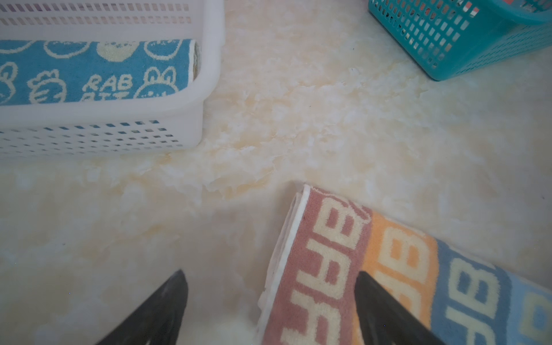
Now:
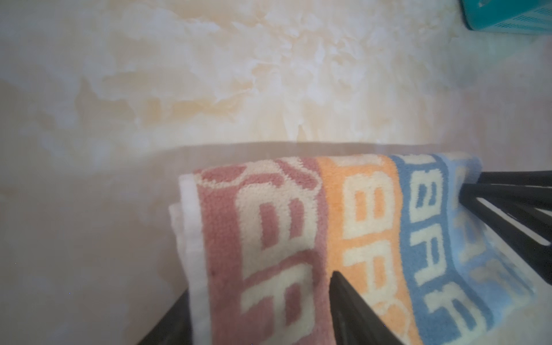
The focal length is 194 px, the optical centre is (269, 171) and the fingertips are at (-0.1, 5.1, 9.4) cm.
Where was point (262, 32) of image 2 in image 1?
[275, 141]
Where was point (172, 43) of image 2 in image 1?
[235, 161]
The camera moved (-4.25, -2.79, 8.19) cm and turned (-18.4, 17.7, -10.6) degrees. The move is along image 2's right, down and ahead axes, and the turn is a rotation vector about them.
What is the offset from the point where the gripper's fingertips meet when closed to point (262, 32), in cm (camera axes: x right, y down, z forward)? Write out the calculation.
In image 1: (275, 141)
Lens distortion: small
Corrected for the turn = (275, 141) rotated by (18.4, -17.7, 10.6) degrees = (223, 65)
Shift in x = 223 - 262 = -39 px
Pixels from centre = 223 - 269 = -46 px
Depth = (focal length * move right - pixels from centre * move ahead) / shift = (194 * (-4.25) - (-46) * 8.19) / (-39) = (-824.5 - (-376.74)) / (-39) = -447.76 / (-39) = 11.5 cm
Right of the camera: about -0.4 cm
Down from the camera: about -7.7 cm
From the fingertips = (right, down, depth) - fingertips = (-0.4, -7.7, 11.5) - (-0.1, 5.1, 9.4) = (-0.3, -12.8, 2.1) cm
Would the fingertips close on that exact spot? no
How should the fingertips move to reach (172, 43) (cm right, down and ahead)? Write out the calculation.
In image 1: (235, 161)
Lens distortion: small, but non-square pixels can throw off triangulation
Depth by eye: about 9.7 cm
Right of the camera: about -4.8 cm
Down from the camera: about -6.0 cm
From the fingertips = (right, down, depth) - fingertips = (-4.8, -6.0, 9.7) - (-0.1, 5.1, 9.4) = (-4.7, -11.1, 0.3) cm
Would the fingertips close on that exact spot? no
